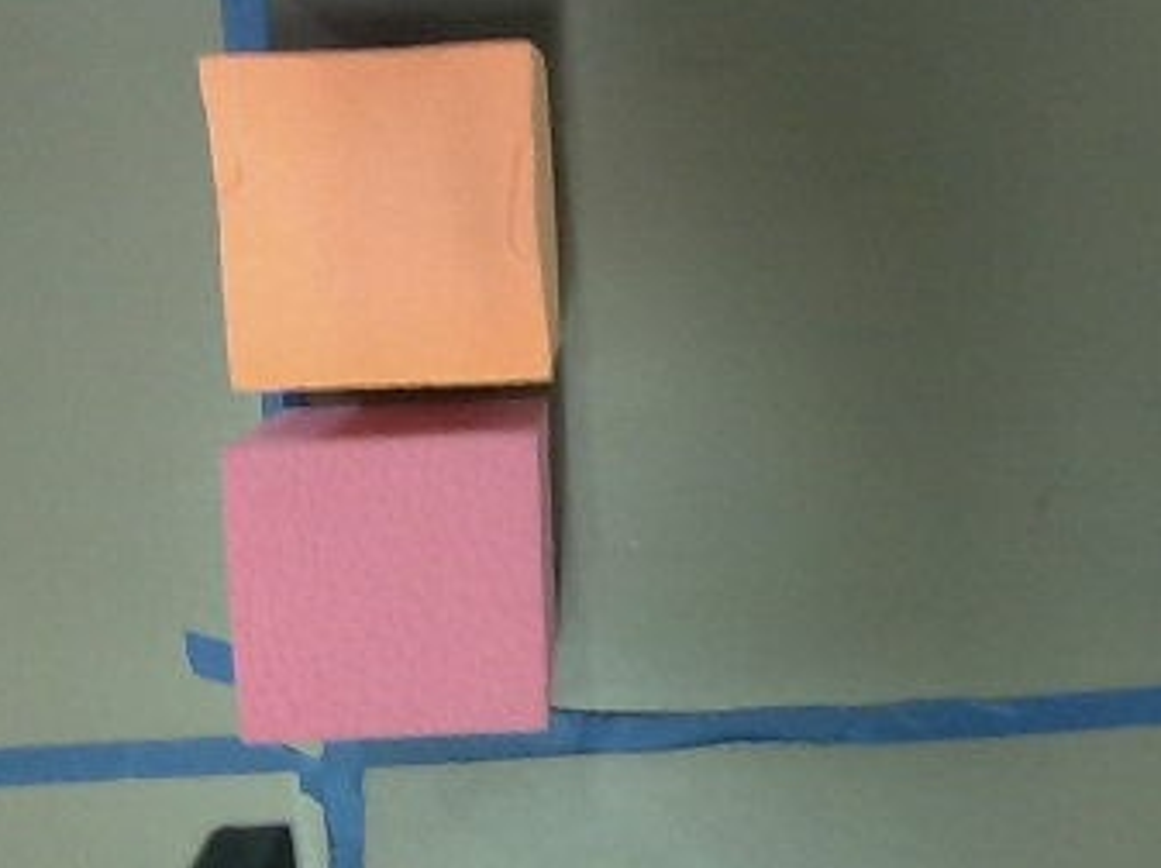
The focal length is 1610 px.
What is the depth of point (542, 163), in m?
0.31
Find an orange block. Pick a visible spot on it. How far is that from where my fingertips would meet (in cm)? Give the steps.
Where the fingertips would meet: at (785, 843), depth ≈ 15.9 cm
Orange block: at (387, 211), depth ≈ 29.8 cm
Ahead = object depth - fingertip depth = 29.8 - 15.9 = 13.9 cm
Right of the fingertips ≈ -6.3 cm
Down from the fingertips ≈ -8.3 cm
Straight-line distance = sqrt(ahead^2 + right^2 + down^2) = sqrt(13.9^2 + (-6.3)^2 + (-8.3)^2) = 17.4 cm
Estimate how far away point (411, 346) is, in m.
0.30
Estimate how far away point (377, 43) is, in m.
0.34
